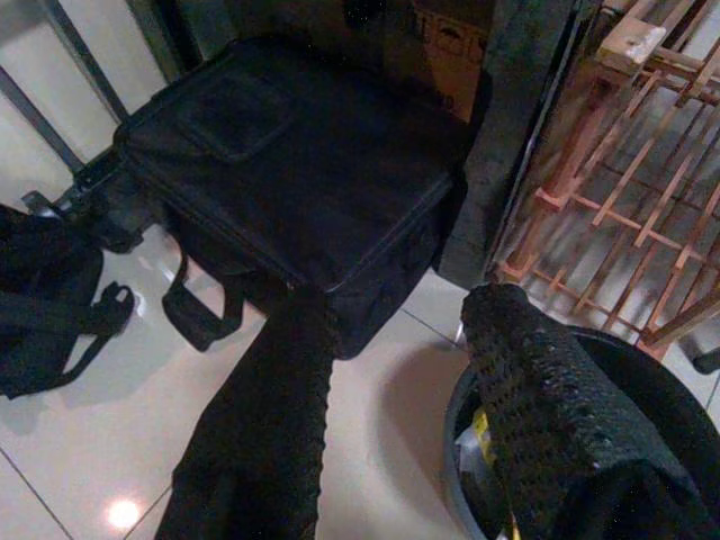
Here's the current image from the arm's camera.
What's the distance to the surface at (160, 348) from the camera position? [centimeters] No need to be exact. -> Somewhere near 75 centimeters.
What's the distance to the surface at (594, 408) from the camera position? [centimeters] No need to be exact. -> Somewhere near 6 centimeters.
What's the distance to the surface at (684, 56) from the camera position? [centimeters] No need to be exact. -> Somewhere near 35 centimeters.
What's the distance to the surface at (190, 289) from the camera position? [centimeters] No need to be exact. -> Somewhere near 79 centimeters.
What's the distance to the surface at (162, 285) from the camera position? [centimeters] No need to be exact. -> Somewhere near 81 centimeters.
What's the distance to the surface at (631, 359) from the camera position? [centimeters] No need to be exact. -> Somewhere near 47 centimeters.
